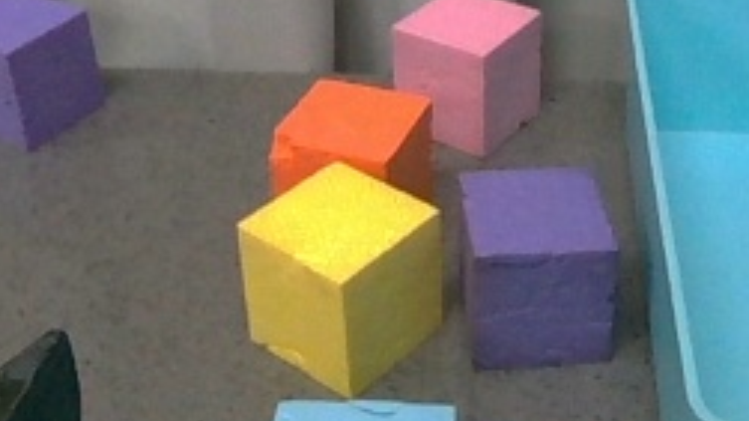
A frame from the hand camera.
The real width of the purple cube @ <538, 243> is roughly 0.06 m.
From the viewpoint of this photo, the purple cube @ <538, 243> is 0.47 m away.
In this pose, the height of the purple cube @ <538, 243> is 0.06 m.
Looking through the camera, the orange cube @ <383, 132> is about 0.54 m away.
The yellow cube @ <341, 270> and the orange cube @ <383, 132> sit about 0.10 m from each other.
